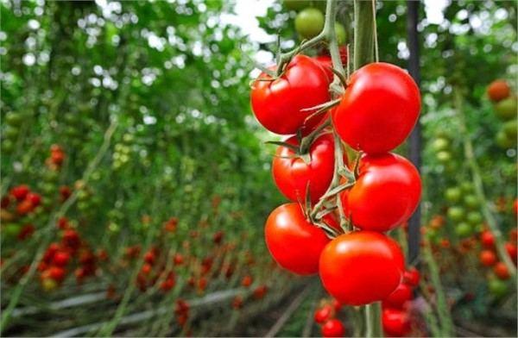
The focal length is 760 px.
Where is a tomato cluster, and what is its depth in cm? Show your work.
Location: (315, 171)
Opposite edges: (317, 62), (351, 303)
Apparent size = sqrt((351 - 317)**2 + (303 - 62)**2) = 243 px
Physical size ~ 20.6 cm
Distance = focal length * physical size / apparent size = 760 * 20.6 / 243 = 64.4 cm
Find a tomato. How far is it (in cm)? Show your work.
Location: (377, 108)
Opposite edges: (353, 147), (401, 69)
Apparent size = sqrt((401 - 353)**2 + (147 - 69)**2) = 92 px
Physical size ~ 7.6 cm
Distance = focal length * physical size / apparent size = 760 * 7.6 / 92 = 62.8 cm
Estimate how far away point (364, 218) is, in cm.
63.2
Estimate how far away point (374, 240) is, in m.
0.628
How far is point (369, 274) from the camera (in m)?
0.630
